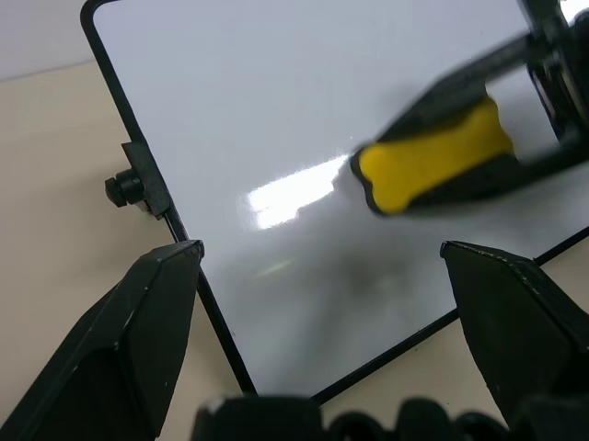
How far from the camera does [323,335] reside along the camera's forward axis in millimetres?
155

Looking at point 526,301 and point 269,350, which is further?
point 269,350

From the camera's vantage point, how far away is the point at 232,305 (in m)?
0.148

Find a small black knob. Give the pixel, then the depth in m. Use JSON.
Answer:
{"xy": [121, 188], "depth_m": 0.143}

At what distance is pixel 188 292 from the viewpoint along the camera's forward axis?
3.69 inches

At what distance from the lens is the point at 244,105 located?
0.164 meters

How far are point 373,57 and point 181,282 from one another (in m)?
0.156

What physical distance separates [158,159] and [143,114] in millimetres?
21

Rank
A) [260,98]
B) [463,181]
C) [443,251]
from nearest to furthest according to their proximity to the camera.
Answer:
[443,251] < [463,181] < [260,98]

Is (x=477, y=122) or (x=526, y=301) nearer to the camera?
(x=526, y=301)

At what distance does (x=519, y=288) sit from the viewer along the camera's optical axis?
2.84 inches

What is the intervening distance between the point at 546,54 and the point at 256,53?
118 mm

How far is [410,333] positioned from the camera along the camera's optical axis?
0.164 meters

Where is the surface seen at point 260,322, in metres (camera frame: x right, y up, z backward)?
(-0.014, -0.041, -0.150)

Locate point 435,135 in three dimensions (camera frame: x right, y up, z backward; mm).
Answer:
(58, 36, -149)

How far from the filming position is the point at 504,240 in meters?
0.184

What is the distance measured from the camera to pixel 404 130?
0.149 m
